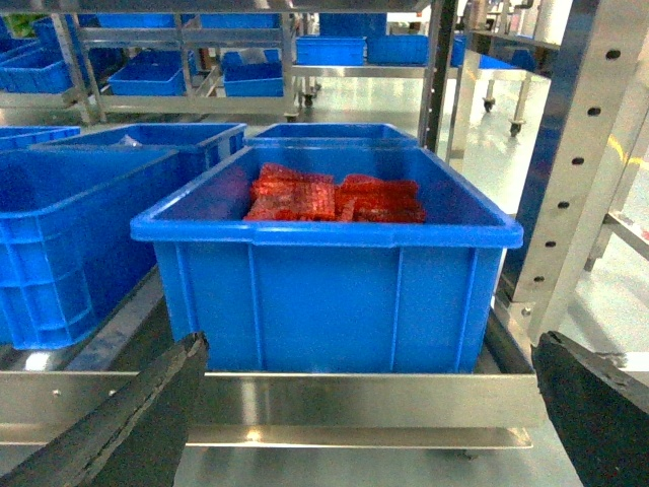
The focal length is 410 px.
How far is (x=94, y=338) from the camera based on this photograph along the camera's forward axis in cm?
44.5

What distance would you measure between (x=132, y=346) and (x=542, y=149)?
0.50 m

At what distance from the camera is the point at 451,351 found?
40.8 centimetres

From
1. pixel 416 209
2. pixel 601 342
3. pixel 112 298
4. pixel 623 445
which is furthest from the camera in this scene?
pixel 601 342

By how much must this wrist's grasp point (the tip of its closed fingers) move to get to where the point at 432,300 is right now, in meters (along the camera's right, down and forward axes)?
(0.087, 0.022, 0.281)

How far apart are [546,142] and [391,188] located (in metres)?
0.31

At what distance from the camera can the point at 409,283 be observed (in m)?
0.37

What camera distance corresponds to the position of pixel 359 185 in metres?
0.71

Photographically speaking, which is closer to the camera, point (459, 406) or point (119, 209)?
point (459, 406)

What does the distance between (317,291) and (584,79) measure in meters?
0.31

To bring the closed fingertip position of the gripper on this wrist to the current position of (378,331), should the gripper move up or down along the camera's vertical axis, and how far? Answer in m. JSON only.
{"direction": "down", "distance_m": 0.054}

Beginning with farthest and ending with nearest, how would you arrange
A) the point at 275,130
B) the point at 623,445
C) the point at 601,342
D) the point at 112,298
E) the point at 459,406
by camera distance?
the point at 275,130 → the point at 601,342 → the point at 112,298 → the point at 459,406 → the point at 623,445

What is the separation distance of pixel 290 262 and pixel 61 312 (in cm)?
27.7

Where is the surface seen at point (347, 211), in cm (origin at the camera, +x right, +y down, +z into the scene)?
(2.6, -6.6, 64.9)

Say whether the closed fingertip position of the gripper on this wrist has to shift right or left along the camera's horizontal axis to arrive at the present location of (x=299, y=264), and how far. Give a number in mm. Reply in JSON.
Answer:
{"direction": "left", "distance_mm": 37}

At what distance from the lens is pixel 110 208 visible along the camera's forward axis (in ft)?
1.70

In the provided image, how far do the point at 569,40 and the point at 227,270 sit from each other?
1.271 feet

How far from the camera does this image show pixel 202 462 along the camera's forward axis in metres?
0.69

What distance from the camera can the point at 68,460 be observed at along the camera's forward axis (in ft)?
0.20

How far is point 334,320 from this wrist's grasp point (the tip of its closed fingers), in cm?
29.6

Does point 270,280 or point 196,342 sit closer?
point 196,342

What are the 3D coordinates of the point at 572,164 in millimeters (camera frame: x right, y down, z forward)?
(248, -91, 414)

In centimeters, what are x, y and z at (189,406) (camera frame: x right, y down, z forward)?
(-3.1, 3.4, 9.0)

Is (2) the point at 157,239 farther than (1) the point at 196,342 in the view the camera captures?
Yes

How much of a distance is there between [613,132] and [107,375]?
0.58 metres

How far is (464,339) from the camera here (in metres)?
0.40

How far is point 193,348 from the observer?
89mm
